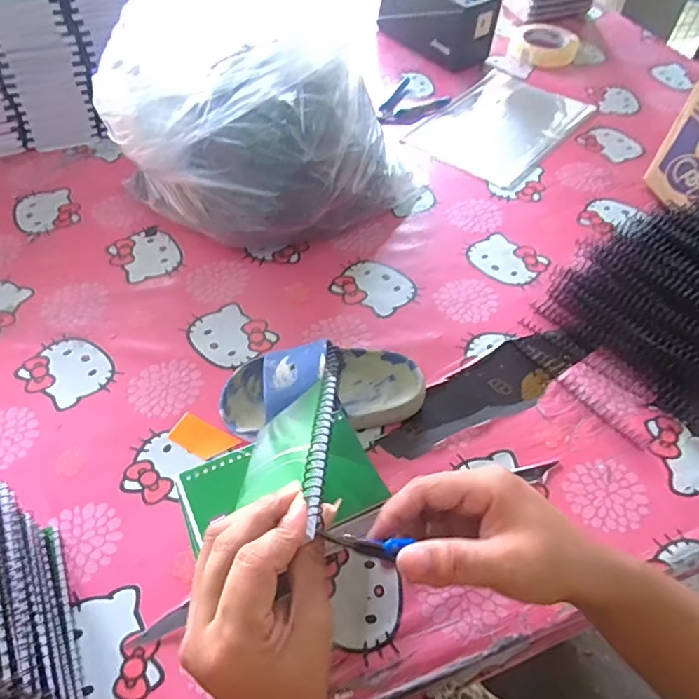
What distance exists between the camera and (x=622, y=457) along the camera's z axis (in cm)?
45.4

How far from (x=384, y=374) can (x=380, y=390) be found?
16 millimetres

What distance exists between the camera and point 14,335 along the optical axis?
51.0 centimetres

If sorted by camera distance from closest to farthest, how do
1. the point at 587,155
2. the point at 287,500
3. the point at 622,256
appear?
the point at 287,500 < the point at 622,256 < the point at 587,155

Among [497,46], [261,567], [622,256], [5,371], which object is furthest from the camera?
[497,46]

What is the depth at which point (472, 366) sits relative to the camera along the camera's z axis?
0.51 metres

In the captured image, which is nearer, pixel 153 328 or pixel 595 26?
pixel 153 328

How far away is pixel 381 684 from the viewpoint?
33.8cm

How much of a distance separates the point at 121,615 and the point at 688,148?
0.74 m

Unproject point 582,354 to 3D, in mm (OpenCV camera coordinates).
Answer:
(225, 6, 519)

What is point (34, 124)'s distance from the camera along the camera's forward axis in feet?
2.23

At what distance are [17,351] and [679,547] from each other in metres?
0.60

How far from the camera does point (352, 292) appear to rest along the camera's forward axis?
56.6 cm

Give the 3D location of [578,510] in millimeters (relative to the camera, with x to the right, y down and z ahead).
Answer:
(184, 131, 424)

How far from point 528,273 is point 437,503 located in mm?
391

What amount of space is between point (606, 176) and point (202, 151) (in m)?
0.51

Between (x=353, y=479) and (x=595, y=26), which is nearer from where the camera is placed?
(x=353, y=479)

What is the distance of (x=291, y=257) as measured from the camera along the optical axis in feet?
1.95

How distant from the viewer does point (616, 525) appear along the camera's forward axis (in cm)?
41.7

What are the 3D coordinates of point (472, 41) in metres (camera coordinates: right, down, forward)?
(0.185, -0.468, 0.848)

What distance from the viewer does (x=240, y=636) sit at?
8.12 inches

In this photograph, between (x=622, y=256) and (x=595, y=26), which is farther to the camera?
(x=595, y=26)

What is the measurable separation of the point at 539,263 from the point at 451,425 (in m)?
0.25
